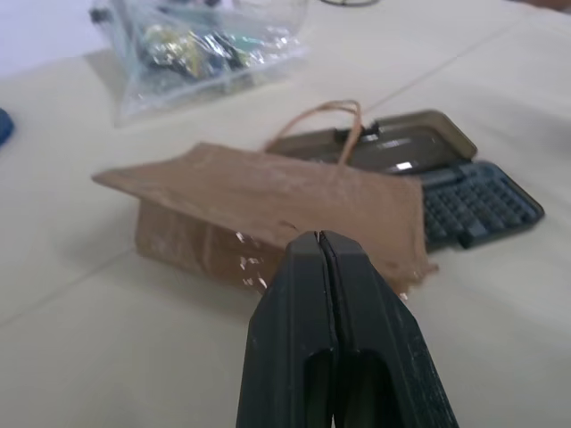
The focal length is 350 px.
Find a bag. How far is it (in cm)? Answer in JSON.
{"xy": [211, 216], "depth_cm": 20.6}
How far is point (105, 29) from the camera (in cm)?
44.3
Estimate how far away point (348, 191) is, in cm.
26.7
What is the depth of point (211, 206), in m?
0.219
